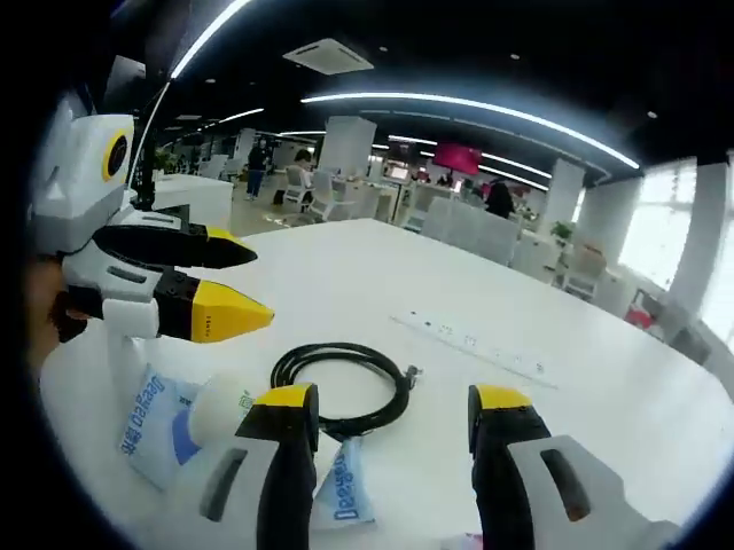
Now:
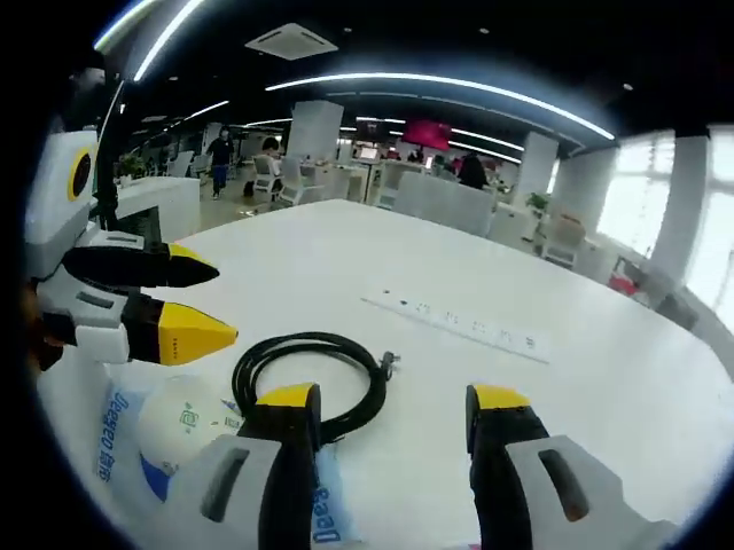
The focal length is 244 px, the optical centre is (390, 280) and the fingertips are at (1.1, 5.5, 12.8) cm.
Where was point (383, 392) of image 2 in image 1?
[406, 399]
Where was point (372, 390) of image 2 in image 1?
[397, 396]
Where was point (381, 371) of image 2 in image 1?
[405, 381]
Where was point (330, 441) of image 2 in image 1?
[359, 434]
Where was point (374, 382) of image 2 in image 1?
[399, 390]
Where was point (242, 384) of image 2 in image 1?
[281, 382]
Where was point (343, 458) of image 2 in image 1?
[367, 451]
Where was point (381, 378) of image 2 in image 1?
[405, 387]
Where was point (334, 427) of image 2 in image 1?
[363, 423]
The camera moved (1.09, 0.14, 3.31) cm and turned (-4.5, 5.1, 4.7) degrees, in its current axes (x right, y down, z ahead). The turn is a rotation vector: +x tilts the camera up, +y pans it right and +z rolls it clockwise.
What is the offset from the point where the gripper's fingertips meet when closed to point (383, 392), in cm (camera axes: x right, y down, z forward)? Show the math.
Same point in image 1: (406, 399)
Lens distortion: too large to triangulate
Depth by eye ≈ 18.2 cm
Right of the camera ≈ -0.5 cm
Down from the camera ≈ 9.1 cm
Offset = (right, down, depth) - fingertips = (-0.5, 9.1, 18.2) - (1.1, 5.5, 12.8) = (-1.6, 3.6, 5.4) cm
Between the fingers? no
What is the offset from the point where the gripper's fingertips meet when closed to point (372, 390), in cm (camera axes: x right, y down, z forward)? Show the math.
Same point in image 1: (397, 396)
Lens distortion: too large to triangulate
Depth by eye ≈ 18.3 cm
Right of the camera ≈ -1.5 cm
Down from the camera ≈ 8.9 cm
Offset = (right, down, depth) - fingertips = (-1.5, 8.9, 18.3) - (1.1, 5.5, 12.8) = (-2.6, 3.4, 5.5) cm
Between the fingers? no
